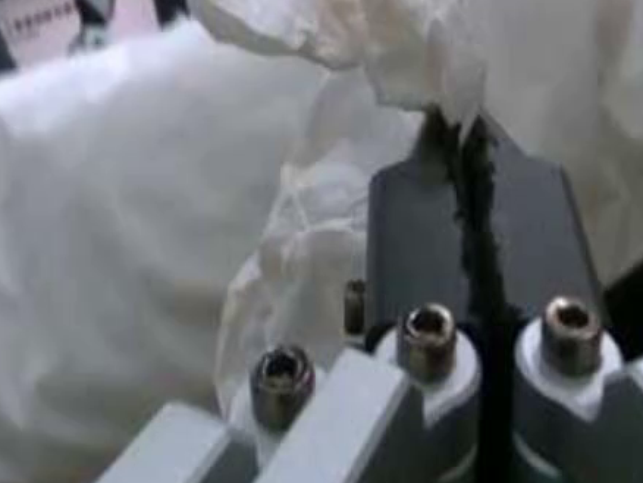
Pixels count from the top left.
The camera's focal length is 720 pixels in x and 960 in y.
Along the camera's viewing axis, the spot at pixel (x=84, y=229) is 46 cm out.
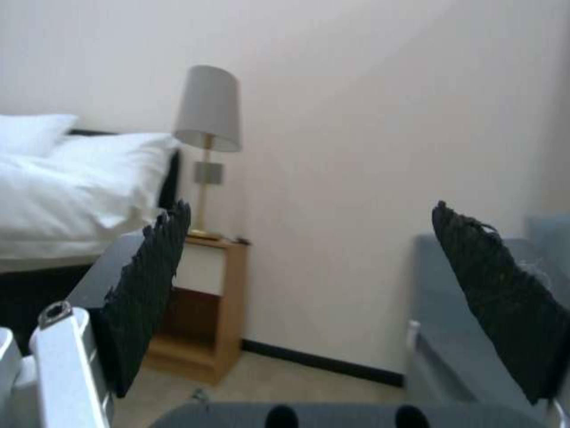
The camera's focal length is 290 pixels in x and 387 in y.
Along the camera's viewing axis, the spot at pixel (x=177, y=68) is 175 cm out.
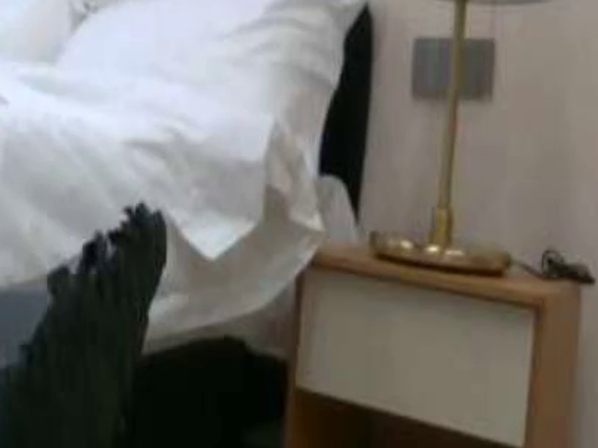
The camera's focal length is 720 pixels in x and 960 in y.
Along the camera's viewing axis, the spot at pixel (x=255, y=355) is 128 cm out.
